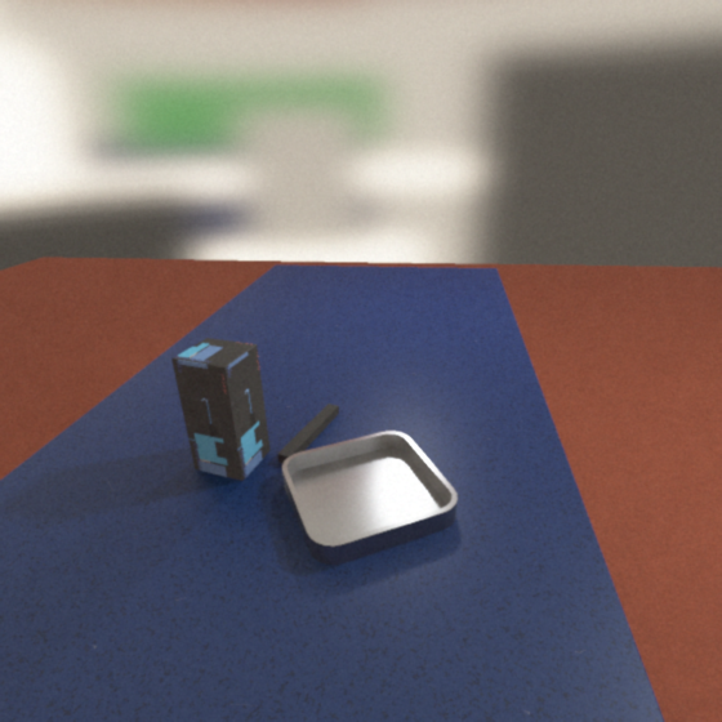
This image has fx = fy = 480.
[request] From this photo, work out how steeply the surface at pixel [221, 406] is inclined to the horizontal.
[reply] Roughly 90 deg
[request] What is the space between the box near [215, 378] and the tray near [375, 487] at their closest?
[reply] Roughly 0.05 m
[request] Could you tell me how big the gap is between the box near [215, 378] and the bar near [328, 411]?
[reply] Roughly 0.02 m
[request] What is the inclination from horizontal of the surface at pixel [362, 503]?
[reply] Roughly 0 deg
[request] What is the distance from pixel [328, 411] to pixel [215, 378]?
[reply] Roughly 0.21 m
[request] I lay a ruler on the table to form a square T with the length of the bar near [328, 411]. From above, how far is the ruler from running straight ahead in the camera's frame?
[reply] Roughly 65 deg
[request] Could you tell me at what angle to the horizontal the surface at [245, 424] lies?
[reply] Roughly 90 deg
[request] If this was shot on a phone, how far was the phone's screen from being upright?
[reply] Roughly 25 deg
